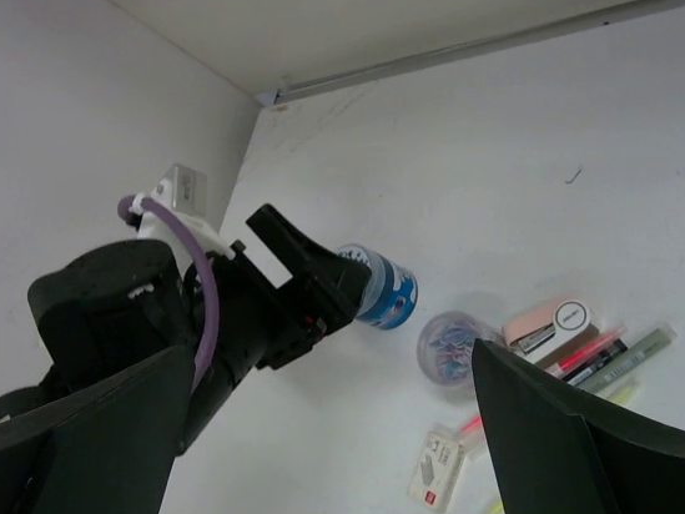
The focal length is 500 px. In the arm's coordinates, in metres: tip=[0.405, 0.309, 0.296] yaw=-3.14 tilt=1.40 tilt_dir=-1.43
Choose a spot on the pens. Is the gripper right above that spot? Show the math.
Pens: at (599, 356)
Going straight down, the gripper lands at: (595, 456)
Error right in the image ~ 0.019 m
Error up in the image ~ 0.064 m
Image right, in the arm's axes = (cos(yaw), sin(yaw)) = (cos(-3.14), sin(-3.14)) = (-1.000, -0.002)
Image up, in the arm's axes = (-sin(yaw), cos(yaw)) = (0.002, -1.000)
Move = error right * image right + error up * image up = 0.019 * (-1.000, -0.002) + 0.064 * (0.002, -1.000) = (-0.019, -0.064) m
New position = tip + move = (0.405, 0.309) + (-0.019, -0.064) = (0.386, 0.245) m
Distance to move = sqrt((-0.019)**2 + (-0.064)**2) = 0.067 m
Lined up (within 0.02 m)? 0.067 >= 0.02, so no
